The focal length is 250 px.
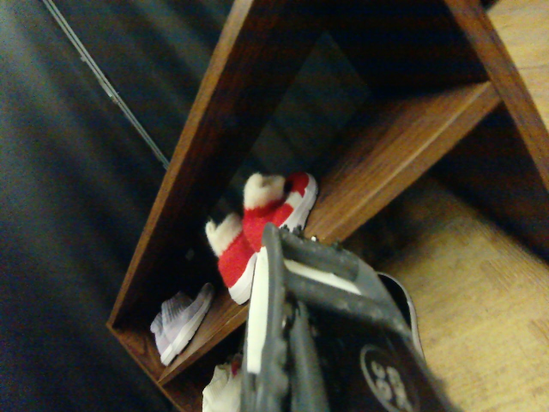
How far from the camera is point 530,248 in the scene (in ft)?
0.568

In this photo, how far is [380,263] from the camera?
0.286m

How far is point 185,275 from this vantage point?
0.445 meters

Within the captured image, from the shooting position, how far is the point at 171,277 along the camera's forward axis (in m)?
0.432
